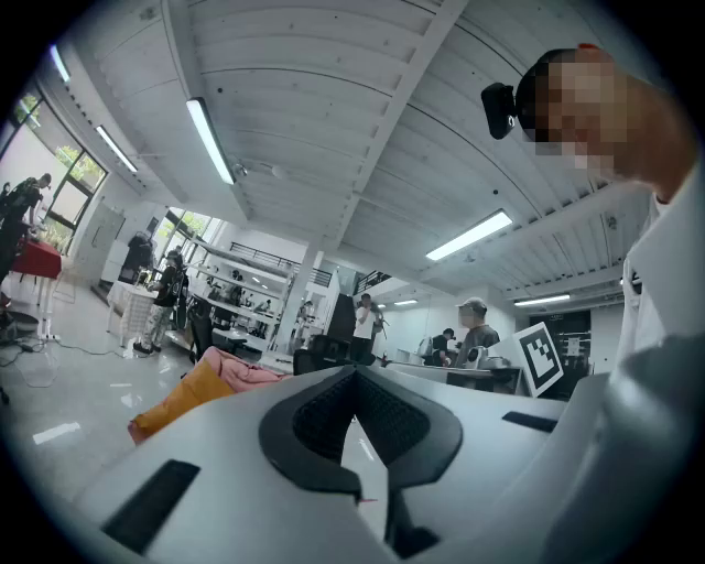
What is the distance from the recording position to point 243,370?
33.36 inches

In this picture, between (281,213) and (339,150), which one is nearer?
(339,150)

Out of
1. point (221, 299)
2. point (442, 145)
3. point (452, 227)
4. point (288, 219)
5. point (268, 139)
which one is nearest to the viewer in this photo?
point (442, 145)

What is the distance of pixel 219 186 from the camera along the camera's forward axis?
225.4cm

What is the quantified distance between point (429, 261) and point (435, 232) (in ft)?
3.574

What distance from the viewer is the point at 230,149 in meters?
1.516

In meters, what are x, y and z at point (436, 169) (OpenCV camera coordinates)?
(0.845, -1.148, 1.378)

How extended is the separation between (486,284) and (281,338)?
442.4 cm

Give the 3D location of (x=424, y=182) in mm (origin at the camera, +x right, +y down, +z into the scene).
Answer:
(785, -1102, 1575)

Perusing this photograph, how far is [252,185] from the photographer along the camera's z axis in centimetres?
218.6

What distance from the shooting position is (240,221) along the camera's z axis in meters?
3.053

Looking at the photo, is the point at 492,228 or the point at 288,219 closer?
the point at 492,228

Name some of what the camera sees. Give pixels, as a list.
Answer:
- pillow [182,400]

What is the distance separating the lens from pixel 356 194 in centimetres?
174.3

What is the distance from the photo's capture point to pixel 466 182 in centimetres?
138.5

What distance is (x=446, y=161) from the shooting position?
1.261 m

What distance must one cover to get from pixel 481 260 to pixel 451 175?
1.878 meters

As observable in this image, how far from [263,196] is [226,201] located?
41.61 inches
